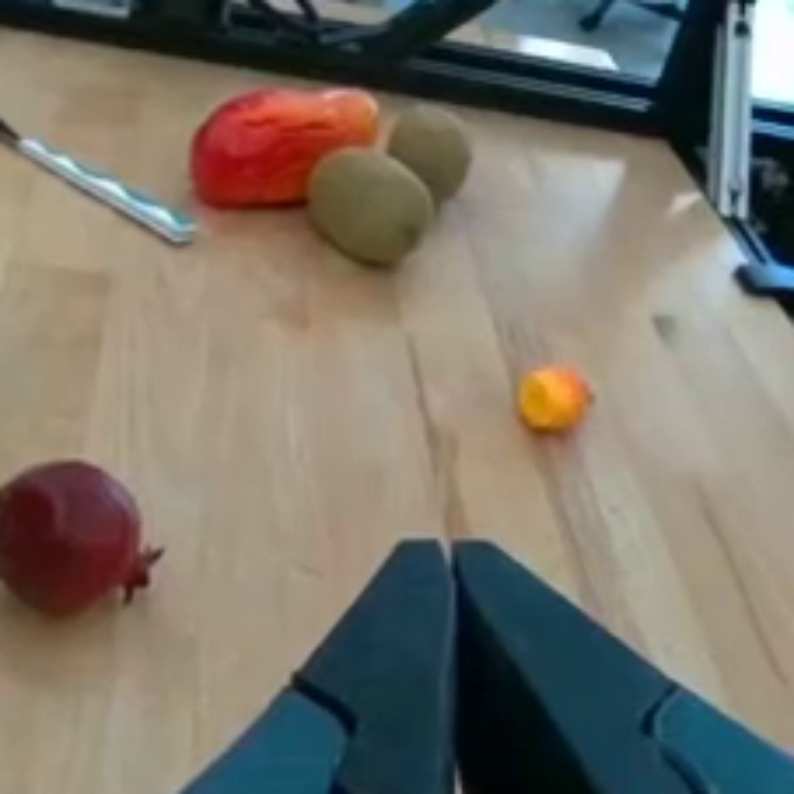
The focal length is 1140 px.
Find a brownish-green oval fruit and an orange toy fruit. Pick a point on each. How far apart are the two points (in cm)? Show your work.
Brownish-green oval fruit: pixel (369, 197), depth ≈ 57.9 cm
Orange toy fruit: pixel (267, 138), depth ≈ 59.6 cm
Offset in the image plane ≈ 6.3 cm
Depth offset = 59.6 − 57.9 = 1.7 cm
Distance = √(offset in the image plane² + depth offset²) = √(6.3² + 1.7²) = 6.5 cm
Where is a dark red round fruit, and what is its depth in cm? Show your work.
Position in the image: (71, 557)
Edges: (31, 471), (96, 599)
Apparent size = √((96 − 31)² + (599 − 471)²) = 144 px
Actual size ≈ 4.5 cm
Distance = focal length × actual size ÷ apparent size = 1140 × 4.5 ÷ 144 = 35.6 cm
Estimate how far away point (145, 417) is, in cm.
46.0
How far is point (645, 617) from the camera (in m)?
0.427
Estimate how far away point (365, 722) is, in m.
0.069
